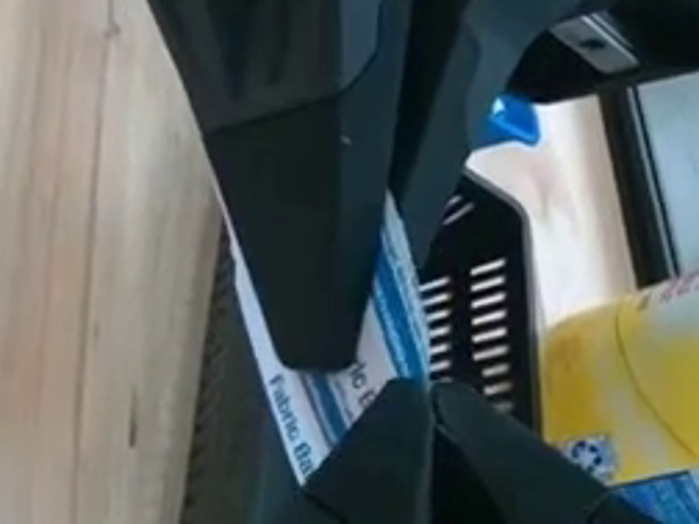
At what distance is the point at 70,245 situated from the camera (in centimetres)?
25.7

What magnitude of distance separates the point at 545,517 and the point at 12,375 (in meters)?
0.19

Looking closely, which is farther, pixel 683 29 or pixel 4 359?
pixel 4 359

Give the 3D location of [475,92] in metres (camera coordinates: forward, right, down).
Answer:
(0.130, 0.018, -0.024)

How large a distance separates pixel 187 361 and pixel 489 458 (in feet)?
0.65

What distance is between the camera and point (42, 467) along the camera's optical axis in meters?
0.23

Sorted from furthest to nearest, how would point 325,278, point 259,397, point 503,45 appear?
point 259,397, point 503,45, point 325,278

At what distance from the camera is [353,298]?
0.370 ft

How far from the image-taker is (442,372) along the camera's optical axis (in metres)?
0.32

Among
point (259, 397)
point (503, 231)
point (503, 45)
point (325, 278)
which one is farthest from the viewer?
point (503, 231)

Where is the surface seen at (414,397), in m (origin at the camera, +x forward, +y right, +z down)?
(0.100, 0.007, 0.015)

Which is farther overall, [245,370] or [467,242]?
[467,242]

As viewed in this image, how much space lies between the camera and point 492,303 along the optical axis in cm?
32.2

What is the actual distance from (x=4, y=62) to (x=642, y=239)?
1.191ft

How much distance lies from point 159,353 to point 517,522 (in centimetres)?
20.7

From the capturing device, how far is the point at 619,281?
486mm

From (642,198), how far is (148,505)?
0.36 meters

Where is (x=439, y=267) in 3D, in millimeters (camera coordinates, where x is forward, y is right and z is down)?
(340, 34, 2)

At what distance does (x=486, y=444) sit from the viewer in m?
0.09

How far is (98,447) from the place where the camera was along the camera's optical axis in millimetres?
241

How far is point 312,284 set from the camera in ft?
0.37

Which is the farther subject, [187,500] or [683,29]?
[187,500]

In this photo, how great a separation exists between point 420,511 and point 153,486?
0.623 feet
